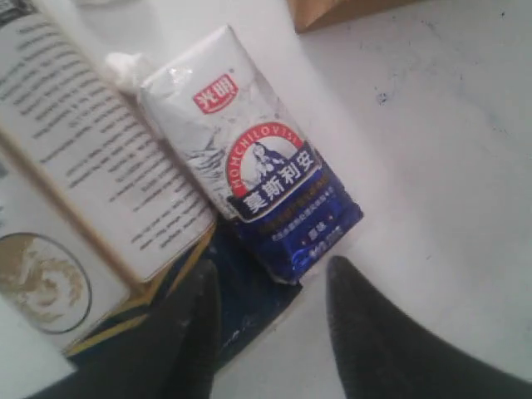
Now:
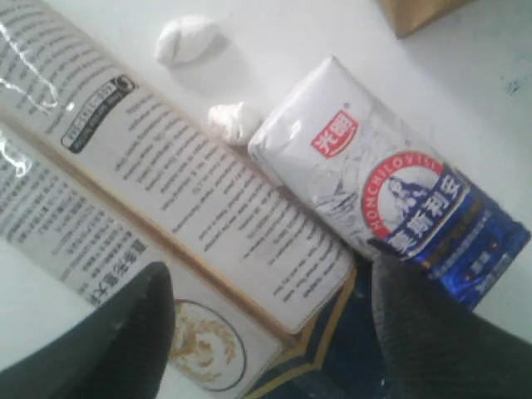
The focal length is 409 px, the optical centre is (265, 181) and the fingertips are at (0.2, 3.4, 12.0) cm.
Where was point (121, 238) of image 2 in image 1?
out of view
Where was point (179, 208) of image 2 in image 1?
[52, 139]
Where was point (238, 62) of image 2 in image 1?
[148, 17]
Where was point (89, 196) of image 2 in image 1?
out of view
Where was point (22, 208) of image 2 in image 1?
out of view
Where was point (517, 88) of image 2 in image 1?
[385, 99]
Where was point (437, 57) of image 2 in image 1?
[326, 58]
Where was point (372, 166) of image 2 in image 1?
[243, 129]
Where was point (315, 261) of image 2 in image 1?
[178, 213]
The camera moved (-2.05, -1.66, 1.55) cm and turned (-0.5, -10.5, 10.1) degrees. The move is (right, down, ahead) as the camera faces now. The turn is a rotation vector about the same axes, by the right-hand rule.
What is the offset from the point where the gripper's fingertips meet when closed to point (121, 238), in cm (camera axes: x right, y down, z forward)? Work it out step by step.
Match in image 1: out of view, so can't triangulate
Depth by eye ≈ 15.5 cm
Right of the camera = (x − centre x) × depth / focal length = (121 − 265) × 15.5 / 409 = -5.5 cm
Down from the camera = (y − centre y) × depth / focal length = (238 − 181) × 15.5 / 409 = 2.2 cm
Offset = (right, down, depth) − fingertips = (-5.5, 2.2, 15.5) − (0.2, 3.4, 12.0) = (-5.7, -1.2, 3.5) cm
Between the fingers? no
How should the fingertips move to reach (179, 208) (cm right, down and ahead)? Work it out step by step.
Match in image 1: (52, 139)
Lens distortion: small
With the camera's turn undone = (52, 139) rotated by (0.5, 10.5, -10.1) degrees = (136, 168)
Disparity in x = 136 − 179 = -43 px
Pixels from centre = 136 − 265 = -129 px
Depth = (focal length × move right − pixels from centre × move ahead) / disparity = (409 × (-2.05) − (-129) × 1.55) / (-43) = (-838.45 − (-199.95)) / (-43) = -638.5 / (-43) = 14.8 cm
Right of the camera = (x − centre x) × depth / focal length = (179 − 265) × 14.8 / 409 = -3.1 cm
Down from the camera = (y − centre y) × depth / focal length = (208 − 181) × 14.8 / 409 = 1.0 cm
Offset = (right, down, depth) − fingertips = (-3.1, 1.0, 14.8) − (0.2, 3.4, 12.0) = (-3.3, -2.4, 2.8) cm
Between the fingers? no
